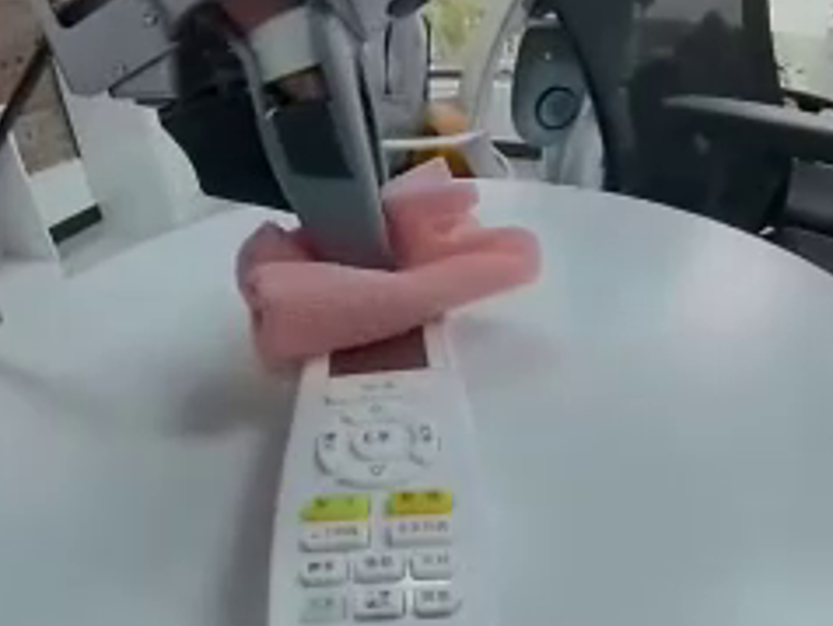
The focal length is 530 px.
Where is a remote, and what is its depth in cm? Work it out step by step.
Location: (376, 512)
Opposite edges: (277, 509), (476, 502)
Span in the image = sqrt((476 - 277)^2 + (509 - 502)^2) = 199 px
Actual span: about 4.8 cm
Depth = focal length * actual span / span in the image = 530 * 4.8 / 199 = 12.8 cm
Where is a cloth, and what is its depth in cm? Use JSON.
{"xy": [348, 288], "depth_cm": 17.6}
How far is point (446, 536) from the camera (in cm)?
11.8
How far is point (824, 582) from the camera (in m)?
0.114
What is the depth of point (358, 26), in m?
0.164
